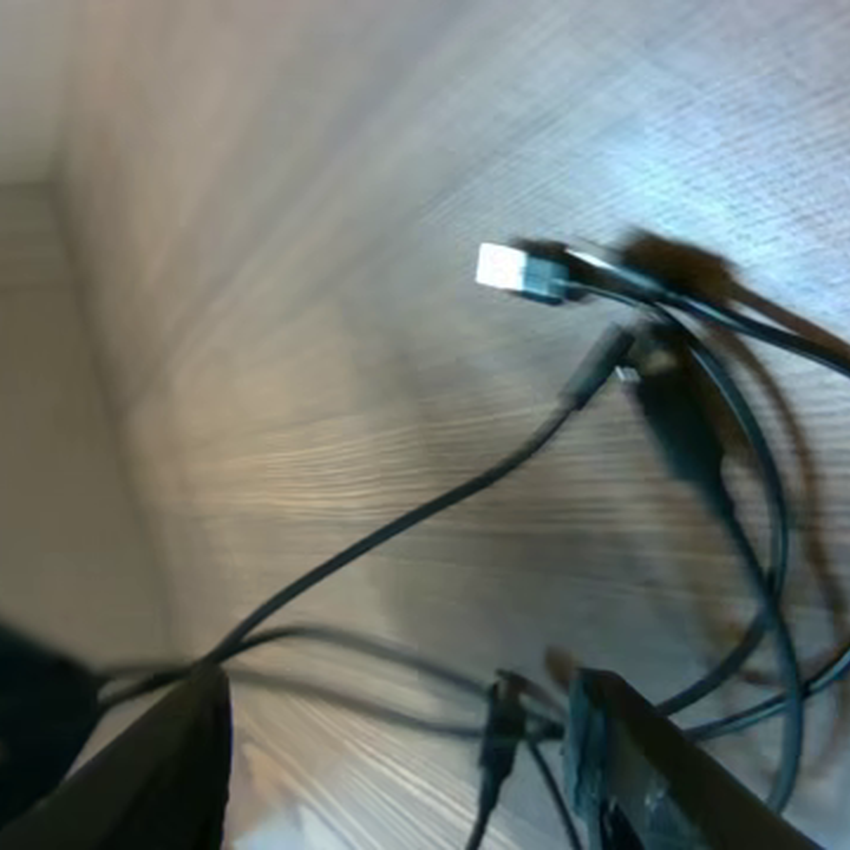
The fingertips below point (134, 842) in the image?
No.
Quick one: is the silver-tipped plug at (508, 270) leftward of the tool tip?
No.
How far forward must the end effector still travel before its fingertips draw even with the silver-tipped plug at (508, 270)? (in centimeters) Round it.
15 centimeters.
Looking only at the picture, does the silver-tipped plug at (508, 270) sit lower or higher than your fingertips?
Higher.
